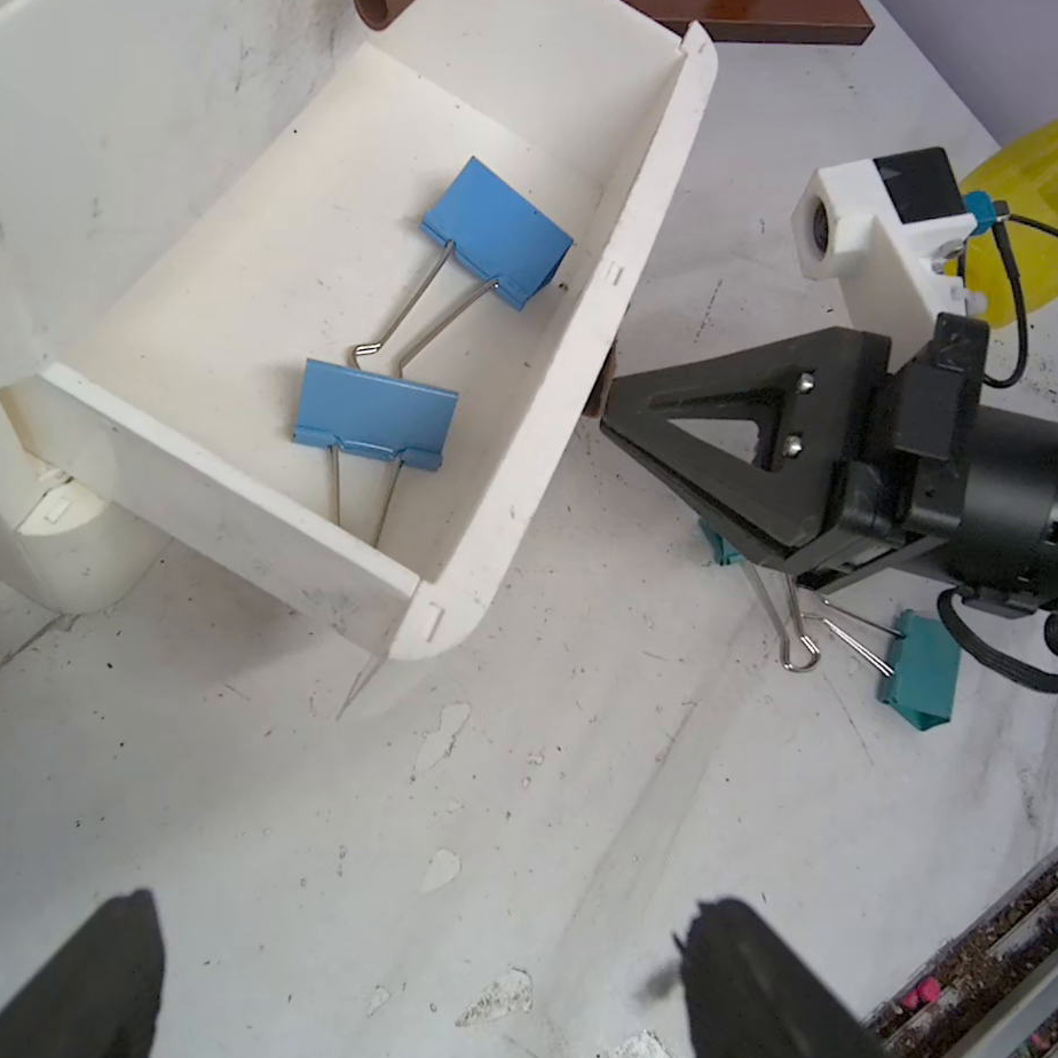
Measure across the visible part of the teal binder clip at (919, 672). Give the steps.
Physical span: about 5.3 cm
Edges: (911, 724), (929, 616)
Span in the image = sqrt((929 - 911)^2 + (724 - 616)^2) = 109 px
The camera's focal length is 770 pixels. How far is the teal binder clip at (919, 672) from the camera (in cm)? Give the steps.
Distance = focal length * physical span / span in the image = 770 * 5.3 / 109 = 37.4 cm
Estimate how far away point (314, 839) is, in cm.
29.3
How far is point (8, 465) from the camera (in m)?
0.206
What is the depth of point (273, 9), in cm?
18.0
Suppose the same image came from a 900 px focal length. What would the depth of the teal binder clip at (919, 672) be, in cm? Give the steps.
Distance = focal length * physical span / span in the image = 900 * 5.3 / 109 = 43.8 cm
